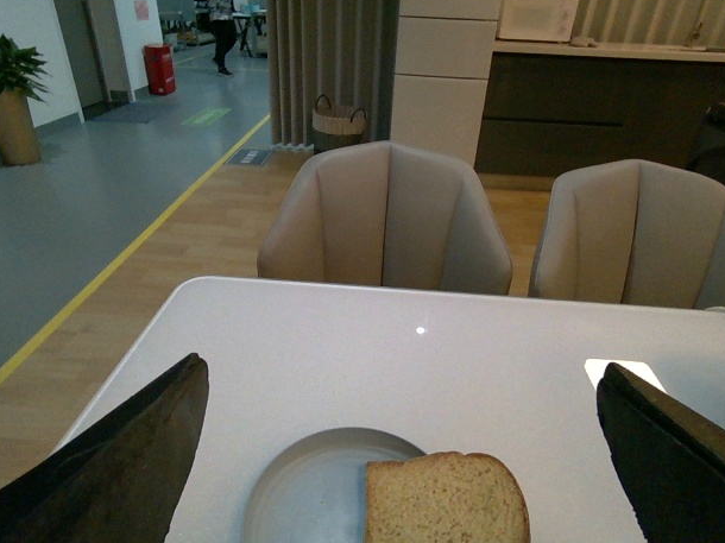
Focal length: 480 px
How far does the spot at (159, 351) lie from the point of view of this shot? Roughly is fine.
approximately 26 inches
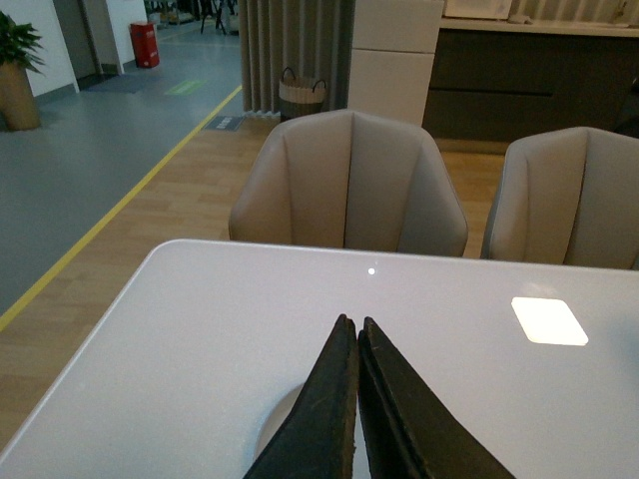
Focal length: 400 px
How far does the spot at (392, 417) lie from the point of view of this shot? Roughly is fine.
approximately 3 inches
